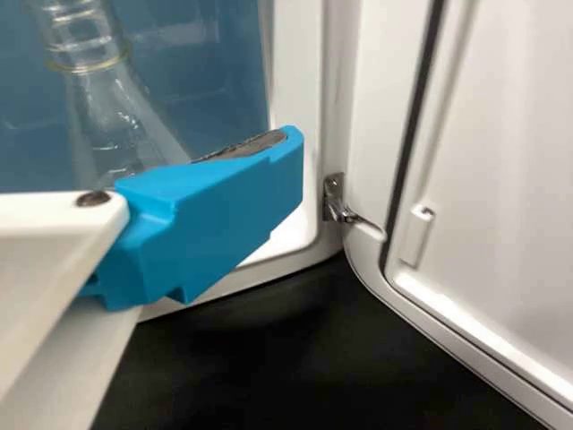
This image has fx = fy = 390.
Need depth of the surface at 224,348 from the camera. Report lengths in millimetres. 228 mm
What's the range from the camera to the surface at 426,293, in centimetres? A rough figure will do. 20 cm
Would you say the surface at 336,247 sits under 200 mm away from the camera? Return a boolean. false
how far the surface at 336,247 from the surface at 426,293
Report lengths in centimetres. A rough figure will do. 7 cm
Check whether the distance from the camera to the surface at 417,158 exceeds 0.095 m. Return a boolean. true
